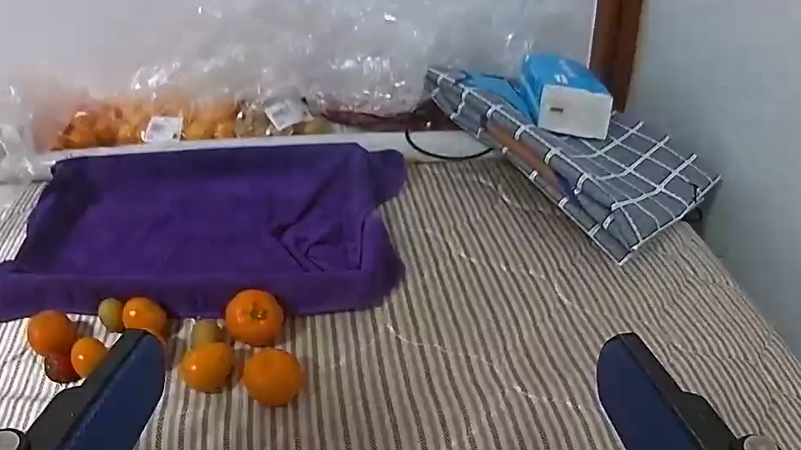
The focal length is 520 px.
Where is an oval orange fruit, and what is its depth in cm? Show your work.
Pixel: (251, 315)
Edge pixels: (226, 306), (281, 327)
Size in pixels = √((281 - 226)² + (327 - 306)²) = 59 px
Real size ≈ 4.3 cm
Distance from the camera = focal length × real size / size in pixels = 520 × 4.3 / 59 = 37.9 cm
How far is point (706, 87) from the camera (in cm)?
55.3
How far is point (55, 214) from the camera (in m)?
0.454
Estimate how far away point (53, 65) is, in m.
0.634
